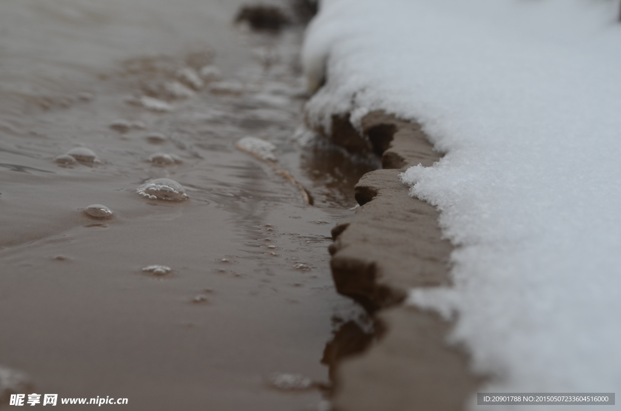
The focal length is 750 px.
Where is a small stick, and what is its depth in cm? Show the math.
Pixel: (284, 174)
Edge pixels: (236, 144), (313, 201)
Apparent size = √((313 - 236)² + (201 - 144)²) = 96 px
Actual size ≈ 6.4 cm
Distance = focal length × actual size / apparent size = 750 × 6.4 / 96 = 50.0 cm
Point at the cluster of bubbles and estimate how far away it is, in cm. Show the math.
Pixel: (163, 190)
Edge pixels: (137, 188), (187, 194)
Apparent size = √((187 - 137)² + (194 - 188)²) = 50 px
Actual size ≈ 3.1 cm
Distance = focal length × actual size / apparent size = 750 × 3.1 / 50 = 46.5 cm
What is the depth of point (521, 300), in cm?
30.4
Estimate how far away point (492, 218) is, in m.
0.35
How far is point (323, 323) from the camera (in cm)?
35.2
